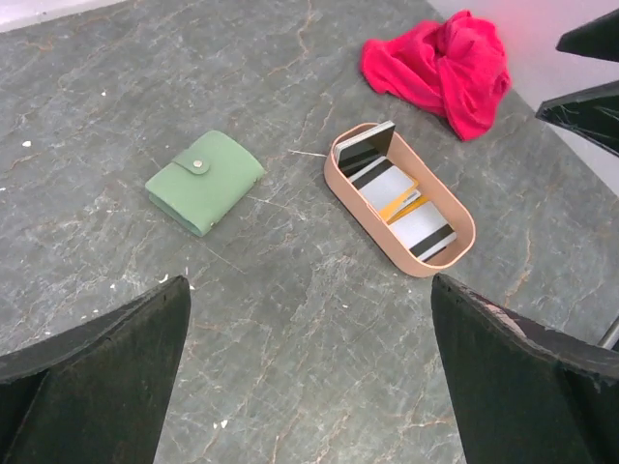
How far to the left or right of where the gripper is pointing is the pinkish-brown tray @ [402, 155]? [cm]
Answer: 11.2 to the right
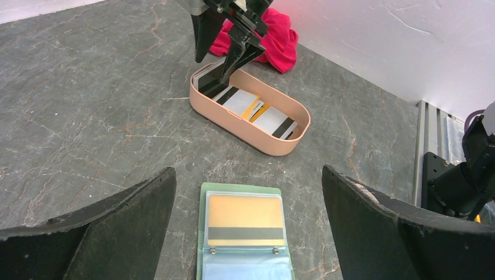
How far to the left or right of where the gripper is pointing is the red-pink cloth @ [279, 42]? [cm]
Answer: 5.9 to the right
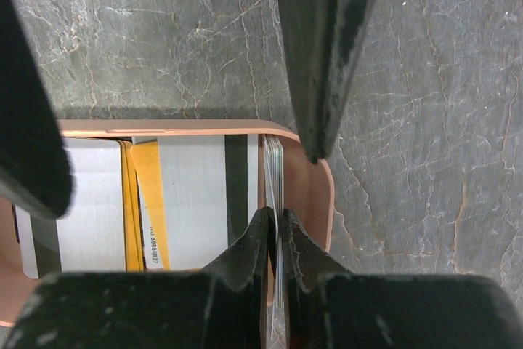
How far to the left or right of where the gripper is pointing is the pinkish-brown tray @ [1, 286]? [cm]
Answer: 14.7 to the left
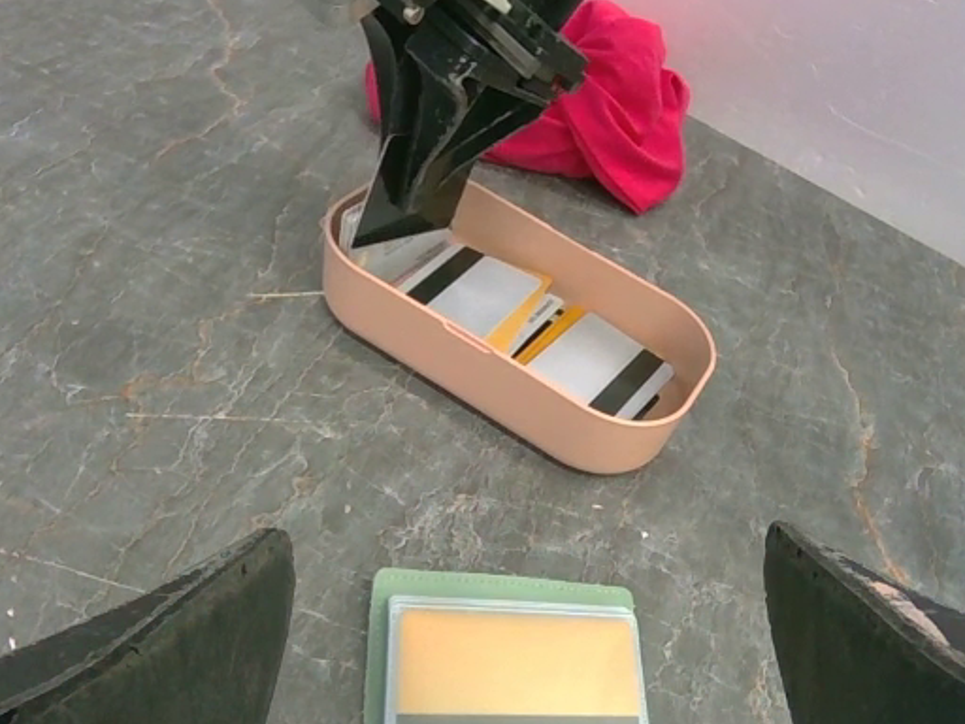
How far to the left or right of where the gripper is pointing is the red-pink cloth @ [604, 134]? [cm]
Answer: 4.5 to the right
